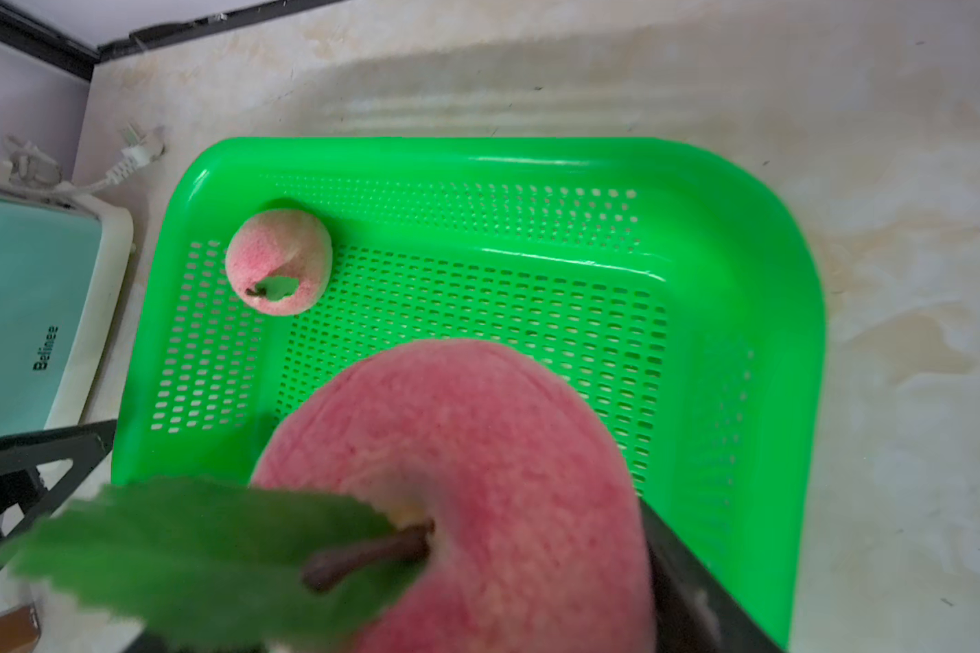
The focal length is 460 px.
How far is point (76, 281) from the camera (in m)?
0.466
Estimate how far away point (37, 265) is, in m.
0.439
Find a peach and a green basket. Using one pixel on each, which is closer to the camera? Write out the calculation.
Peach: at (281, 251), depth ~ 31.7 cm
Green basket: at (619, 256), depth ~ 26.8 cm
Compare the depths: 26.8 < 31.7
Closer to the camera: green basket
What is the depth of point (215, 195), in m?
0.334
